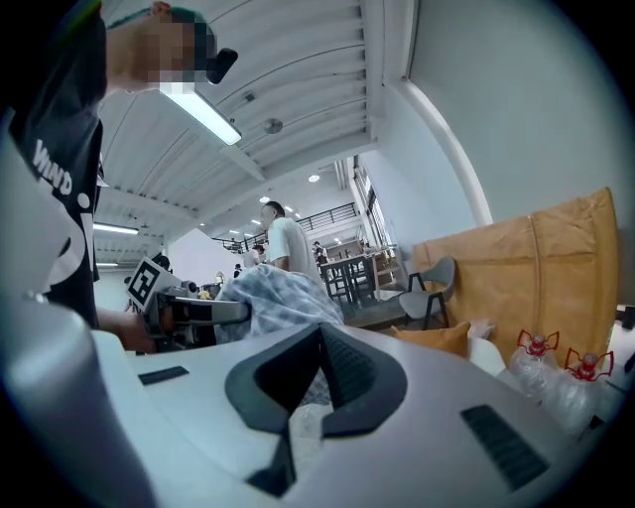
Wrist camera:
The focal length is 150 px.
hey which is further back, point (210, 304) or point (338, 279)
point (338, 279)
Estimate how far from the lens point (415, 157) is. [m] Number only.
1.24
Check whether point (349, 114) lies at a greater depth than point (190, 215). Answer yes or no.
no
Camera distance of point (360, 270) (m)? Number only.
2.72
